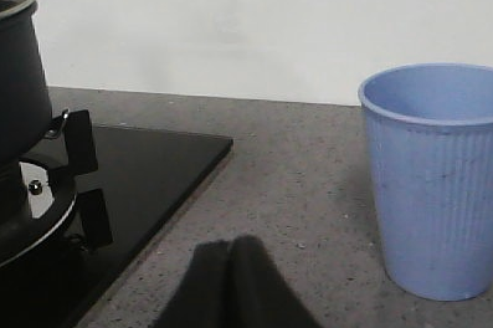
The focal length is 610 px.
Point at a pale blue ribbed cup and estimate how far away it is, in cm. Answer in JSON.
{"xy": [446, 124], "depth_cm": 26.2}
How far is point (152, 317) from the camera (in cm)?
32.8
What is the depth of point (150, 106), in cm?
62.2
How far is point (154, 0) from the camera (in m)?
0.614
